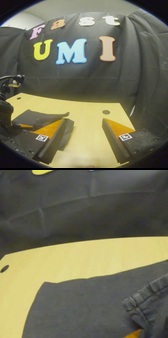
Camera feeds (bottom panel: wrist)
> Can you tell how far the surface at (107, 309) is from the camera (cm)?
~20.8cm
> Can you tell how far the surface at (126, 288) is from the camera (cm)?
~24.3cm
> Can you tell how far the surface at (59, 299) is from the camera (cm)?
~27.6cm
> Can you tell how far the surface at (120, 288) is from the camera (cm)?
~24.7cm
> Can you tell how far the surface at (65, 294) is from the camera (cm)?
~28.6cm
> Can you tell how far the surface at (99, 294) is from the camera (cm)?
~25.1cm
